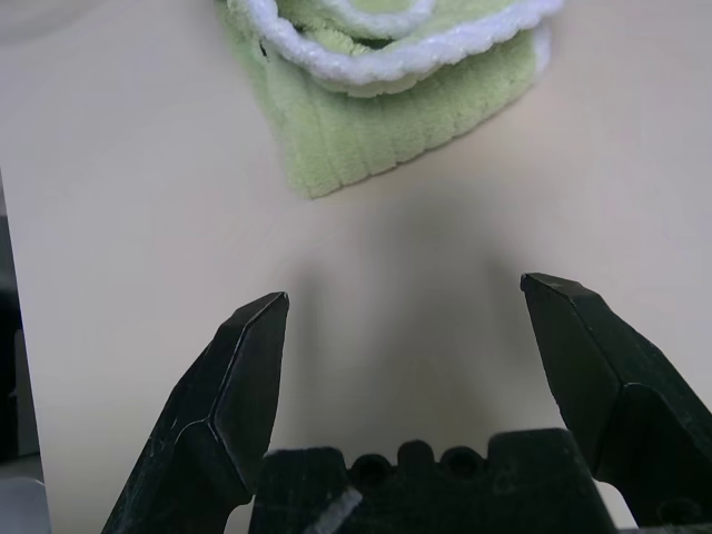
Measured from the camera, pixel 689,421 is 0.07 metres away.
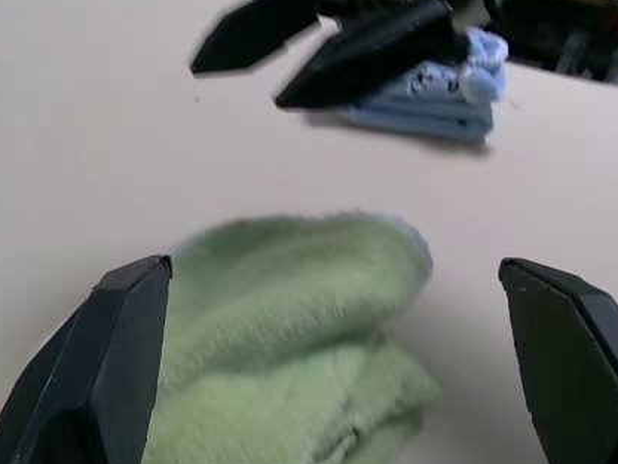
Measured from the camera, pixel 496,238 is 0.41 metres away.
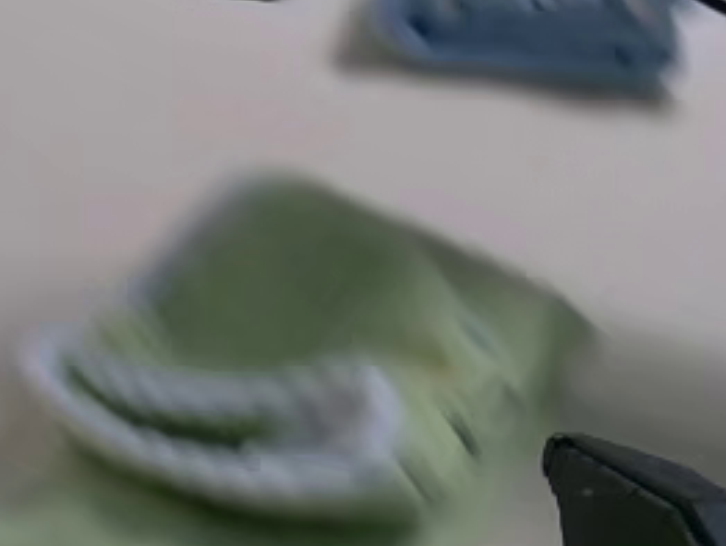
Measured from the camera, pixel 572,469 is 0.13 metres away.
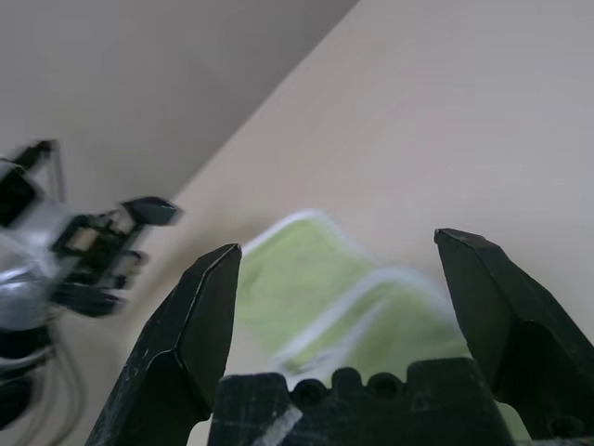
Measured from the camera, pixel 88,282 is 0.29 metres away.
